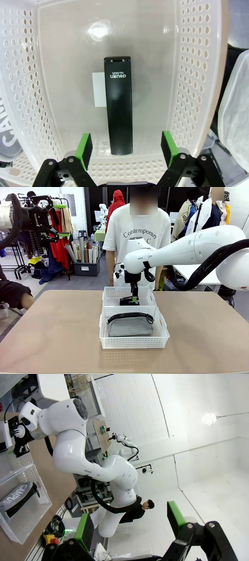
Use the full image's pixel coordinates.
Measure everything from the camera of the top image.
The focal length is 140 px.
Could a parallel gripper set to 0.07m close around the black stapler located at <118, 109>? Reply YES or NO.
YES
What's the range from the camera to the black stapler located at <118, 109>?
151mm
